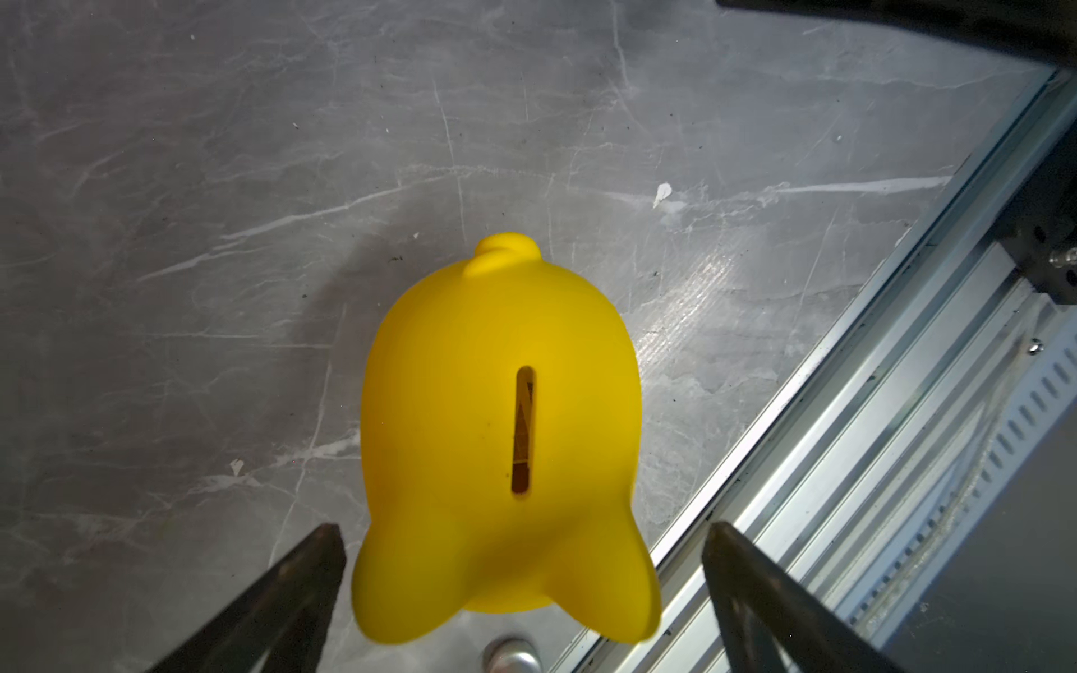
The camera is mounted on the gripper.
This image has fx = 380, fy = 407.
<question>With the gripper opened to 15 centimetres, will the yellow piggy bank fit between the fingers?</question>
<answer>Yes</answer>
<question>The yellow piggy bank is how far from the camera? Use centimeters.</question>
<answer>9.7</answer>
